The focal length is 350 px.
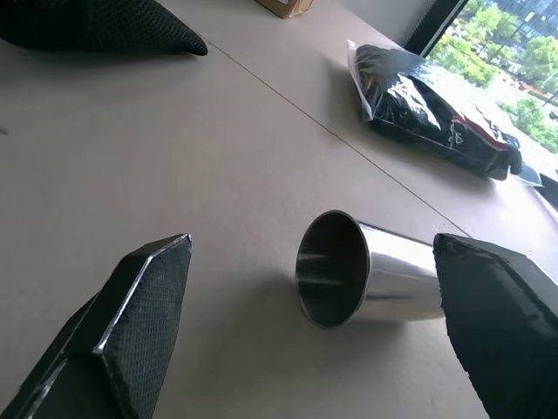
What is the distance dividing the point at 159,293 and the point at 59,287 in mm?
83

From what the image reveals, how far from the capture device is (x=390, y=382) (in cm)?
16.8

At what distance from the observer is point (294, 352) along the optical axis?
15.9 centimetres

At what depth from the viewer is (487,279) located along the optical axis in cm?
7.4

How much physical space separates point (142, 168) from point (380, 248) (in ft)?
0.43

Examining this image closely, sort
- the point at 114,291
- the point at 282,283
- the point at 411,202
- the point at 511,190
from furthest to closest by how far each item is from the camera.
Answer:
the point at 511,190, the point at 411,202, the point at 282,283, the point at 114,291

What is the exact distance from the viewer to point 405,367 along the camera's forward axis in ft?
0.58

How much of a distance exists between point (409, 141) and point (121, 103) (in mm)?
264

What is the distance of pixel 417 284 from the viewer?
160 millimetres

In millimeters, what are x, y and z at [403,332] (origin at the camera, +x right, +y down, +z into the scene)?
(72, 68, 192)

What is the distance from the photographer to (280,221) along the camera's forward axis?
20.9 cm

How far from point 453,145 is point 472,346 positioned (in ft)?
1.03

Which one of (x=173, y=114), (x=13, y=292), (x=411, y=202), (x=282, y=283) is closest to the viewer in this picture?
(x=13, y=292)

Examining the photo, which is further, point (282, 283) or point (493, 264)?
point (282, 283)

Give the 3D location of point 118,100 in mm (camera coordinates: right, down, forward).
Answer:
(-99, -69, 215)

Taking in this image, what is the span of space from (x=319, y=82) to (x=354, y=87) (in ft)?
0.17

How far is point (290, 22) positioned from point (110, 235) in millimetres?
384

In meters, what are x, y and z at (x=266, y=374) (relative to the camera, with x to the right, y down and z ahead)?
(-0.004, 0.070, 0.146)

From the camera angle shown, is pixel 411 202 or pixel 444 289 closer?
pixel 444 289

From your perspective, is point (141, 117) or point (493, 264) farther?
point (141, 117)

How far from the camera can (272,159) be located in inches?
9.63

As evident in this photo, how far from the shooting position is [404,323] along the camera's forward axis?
0.645 feet

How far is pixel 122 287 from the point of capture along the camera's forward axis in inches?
2.59
